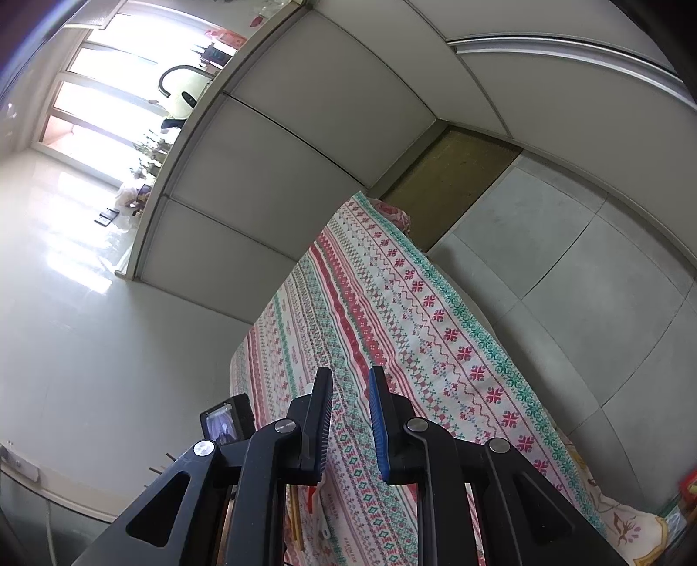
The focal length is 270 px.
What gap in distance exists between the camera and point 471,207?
27.24 inches

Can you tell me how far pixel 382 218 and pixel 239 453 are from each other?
1.498 ft

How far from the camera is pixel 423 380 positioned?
0.924ft

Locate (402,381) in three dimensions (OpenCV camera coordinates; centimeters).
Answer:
(6.1, 8.8, 30.2)

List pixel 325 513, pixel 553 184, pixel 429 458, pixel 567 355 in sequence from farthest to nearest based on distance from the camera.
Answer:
pixel 553 184 → pixel 567 355 → pixel 325 513 → pixel 429 458

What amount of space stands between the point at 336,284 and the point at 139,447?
730 mm

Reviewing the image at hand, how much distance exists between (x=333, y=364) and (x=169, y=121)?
2.779ft

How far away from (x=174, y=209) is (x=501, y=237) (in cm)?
104.8

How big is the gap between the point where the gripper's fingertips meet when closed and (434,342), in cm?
18.2

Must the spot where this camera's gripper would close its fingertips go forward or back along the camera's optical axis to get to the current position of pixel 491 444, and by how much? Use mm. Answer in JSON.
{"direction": "back", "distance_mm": 62}

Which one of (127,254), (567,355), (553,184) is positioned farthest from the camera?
(127,254)

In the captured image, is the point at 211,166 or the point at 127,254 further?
the point at 127,254

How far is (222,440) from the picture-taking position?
281 millimetres

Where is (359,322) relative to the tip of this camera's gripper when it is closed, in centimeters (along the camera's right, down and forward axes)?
(1.3, -1.3, 26.7)

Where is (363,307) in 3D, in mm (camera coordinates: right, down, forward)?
(21, 1, 401)

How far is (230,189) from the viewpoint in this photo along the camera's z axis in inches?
31.52

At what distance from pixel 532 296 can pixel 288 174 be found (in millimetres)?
827

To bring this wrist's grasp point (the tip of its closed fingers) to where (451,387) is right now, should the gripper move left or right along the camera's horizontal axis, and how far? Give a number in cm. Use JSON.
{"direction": "right", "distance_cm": 10.1}

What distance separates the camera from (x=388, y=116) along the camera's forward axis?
77.1cm

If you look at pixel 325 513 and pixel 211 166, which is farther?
pixel 211 166

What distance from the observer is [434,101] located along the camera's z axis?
2.246 feet

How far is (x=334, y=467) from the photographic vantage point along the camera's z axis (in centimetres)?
32.7

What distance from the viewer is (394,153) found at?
2.890ft

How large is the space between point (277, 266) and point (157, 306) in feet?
1.779

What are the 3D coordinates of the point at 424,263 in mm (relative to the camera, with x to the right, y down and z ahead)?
(99, -57, 345)

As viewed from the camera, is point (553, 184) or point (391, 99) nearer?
point (553, 184)

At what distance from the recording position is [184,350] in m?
0.870
